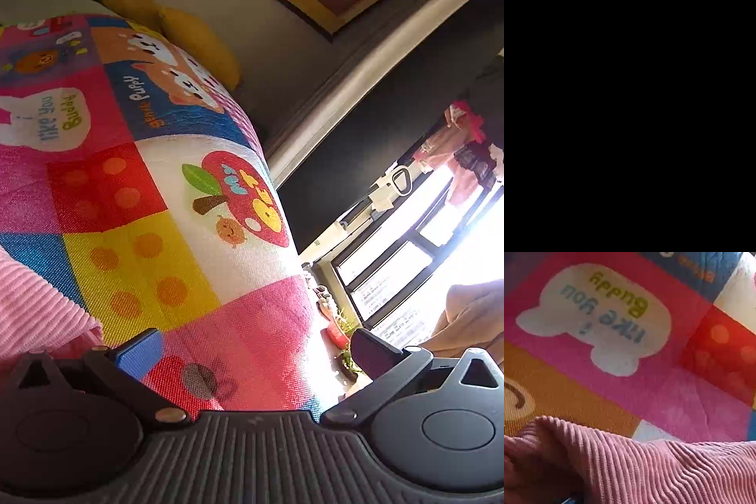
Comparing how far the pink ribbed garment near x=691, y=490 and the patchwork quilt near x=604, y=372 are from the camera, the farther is the patchwork quilt.
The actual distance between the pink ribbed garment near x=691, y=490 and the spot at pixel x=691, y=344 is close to 230 millimetres.
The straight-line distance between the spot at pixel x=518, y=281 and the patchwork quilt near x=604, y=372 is 152 millimetres.
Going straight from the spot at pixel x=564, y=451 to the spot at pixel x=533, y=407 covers 74 millimetres.
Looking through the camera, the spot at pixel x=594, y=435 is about 164 millimetres away.
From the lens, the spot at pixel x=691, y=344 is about 360 millimetres away.
